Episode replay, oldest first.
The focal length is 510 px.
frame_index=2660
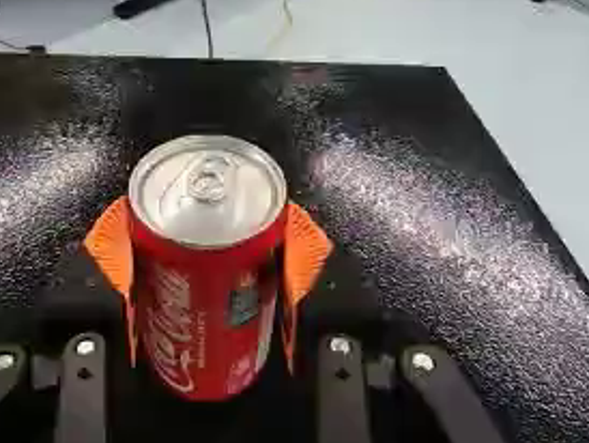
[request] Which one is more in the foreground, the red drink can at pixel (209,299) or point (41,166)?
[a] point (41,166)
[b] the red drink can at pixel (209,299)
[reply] b
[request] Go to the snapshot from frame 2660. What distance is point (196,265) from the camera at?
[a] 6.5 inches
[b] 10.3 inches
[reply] a
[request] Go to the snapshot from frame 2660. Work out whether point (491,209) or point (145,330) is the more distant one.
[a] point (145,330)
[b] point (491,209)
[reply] b
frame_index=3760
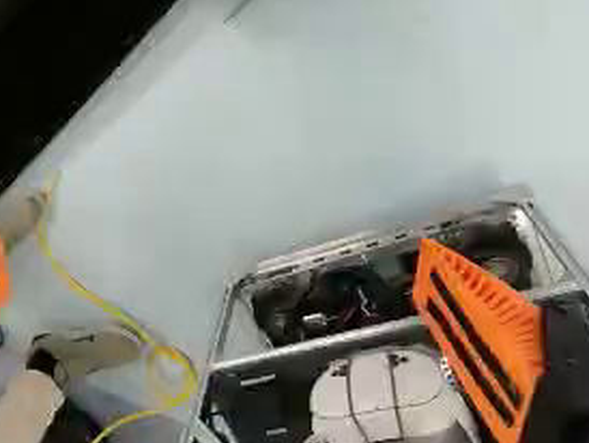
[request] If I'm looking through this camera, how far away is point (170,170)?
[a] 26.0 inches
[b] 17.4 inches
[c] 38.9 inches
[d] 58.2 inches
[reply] c
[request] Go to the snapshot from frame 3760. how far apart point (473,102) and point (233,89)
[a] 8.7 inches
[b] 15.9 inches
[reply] b
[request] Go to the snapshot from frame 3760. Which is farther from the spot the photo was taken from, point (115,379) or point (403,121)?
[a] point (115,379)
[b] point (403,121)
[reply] a
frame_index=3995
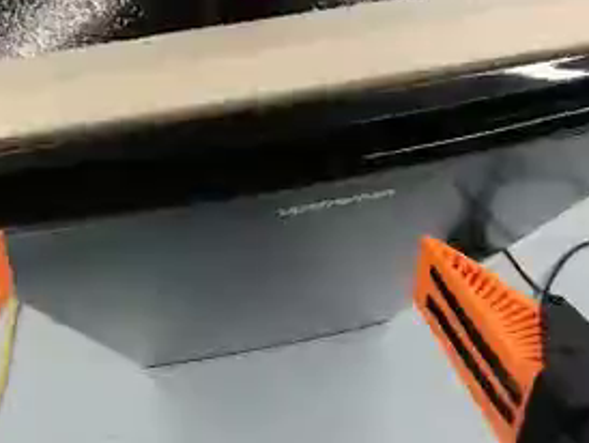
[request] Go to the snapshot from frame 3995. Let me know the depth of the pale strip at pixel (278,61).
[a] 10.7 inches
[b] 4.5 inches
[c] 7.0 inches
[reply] a
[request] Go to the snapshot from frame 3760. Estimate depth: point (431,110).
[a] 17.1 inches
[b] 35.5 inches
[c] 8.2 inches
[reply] b
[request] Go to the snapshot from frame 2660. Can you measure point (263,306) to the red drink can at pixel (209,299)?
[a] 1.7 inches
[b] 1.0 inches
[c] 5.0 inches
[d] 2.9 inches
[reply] b
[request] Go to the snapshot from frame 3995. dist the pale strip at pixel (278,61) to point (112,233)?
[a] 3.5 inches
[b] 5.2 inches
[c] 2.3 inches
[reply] b
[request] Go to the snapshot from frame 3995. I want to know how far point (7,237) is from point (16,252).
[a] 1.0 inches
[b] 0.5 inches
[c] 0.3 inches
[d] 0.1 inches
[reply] a
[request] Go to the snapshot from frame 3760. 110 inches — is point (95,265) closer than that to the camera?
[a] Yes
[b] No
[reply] a
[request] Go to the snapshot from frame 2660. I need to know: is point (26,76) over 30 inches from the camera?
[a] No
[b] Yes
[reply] a
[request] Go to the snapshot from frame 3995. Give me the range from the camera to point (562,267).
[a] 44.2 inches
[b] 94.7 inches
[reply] a
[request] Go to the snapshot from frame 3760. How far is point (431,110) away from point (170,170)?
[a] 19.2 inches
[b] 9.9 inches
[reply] a
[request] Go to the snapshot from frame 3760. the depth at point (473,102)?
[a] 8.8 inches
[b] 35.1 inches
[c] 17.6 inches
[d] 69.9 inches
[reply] b
